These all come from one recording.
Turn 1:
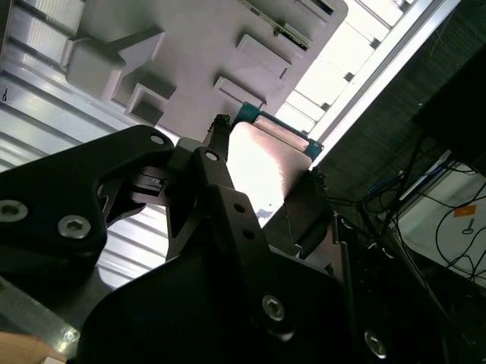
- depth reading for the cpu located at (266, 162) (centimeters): 14.3
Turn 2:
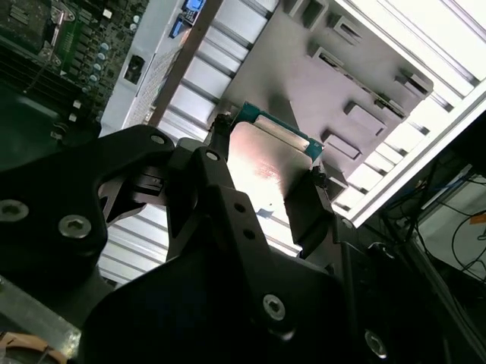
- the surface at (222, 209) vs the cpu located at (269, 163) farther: cpu located at (269, 163)
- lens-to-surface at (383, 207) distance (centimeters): 139.1
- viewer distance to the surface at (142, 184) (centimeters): 10.3
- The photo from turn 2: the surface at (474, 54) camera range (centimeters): 35.9
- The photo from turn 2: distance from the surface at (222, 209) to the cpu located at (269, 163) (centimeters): 7.2
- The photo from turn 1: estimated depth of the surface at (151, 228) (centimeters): 44.3
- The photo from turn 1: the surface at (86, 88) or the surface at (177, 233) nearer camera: surface at (177, 233)
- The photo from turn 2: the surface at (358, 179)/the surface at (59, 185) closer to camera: surface at (59, 185)
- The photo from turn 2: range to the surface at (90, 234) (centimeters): 6.4
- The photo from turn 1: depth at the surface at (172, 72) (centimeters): 31.8
